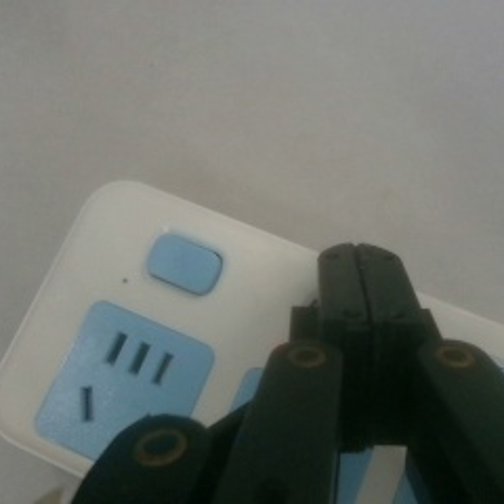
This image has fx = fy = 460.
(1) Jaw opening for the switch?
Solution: 0.012 meters
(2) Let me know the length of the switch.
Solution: 0.019 meters
